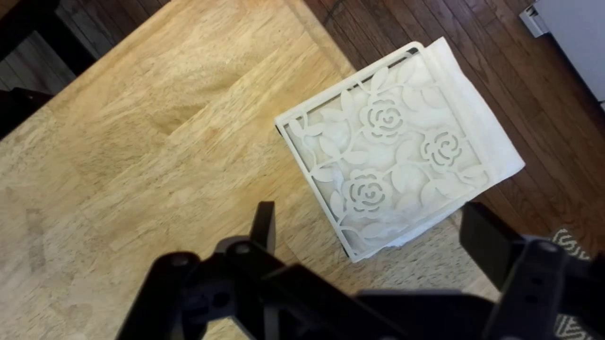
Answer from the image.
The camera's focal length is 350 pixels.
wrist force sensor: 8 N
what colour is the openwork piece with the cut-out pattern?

Off-white or cream

Is the spot at pixel (x=254, y=181) less than 90 cm from the camera? Reply YES or NO.

YES

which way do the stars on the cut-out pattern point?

The pattern has no stars; it shows roses and leaves.

I need to know which is nearer the camera, the spot at (x=387, y=159) or the spot at pixel (x=467, y=56).

the spot at (x=387, y=159)

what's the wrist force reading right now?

8 N

Is the spot at pixel (x=117, y=205) or is the spot at pixel (x=54, y=84) the farther one from the camera?

the spot at pixel (x=54, y=84)

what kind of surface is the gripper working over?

It's over a wooden tabletop.

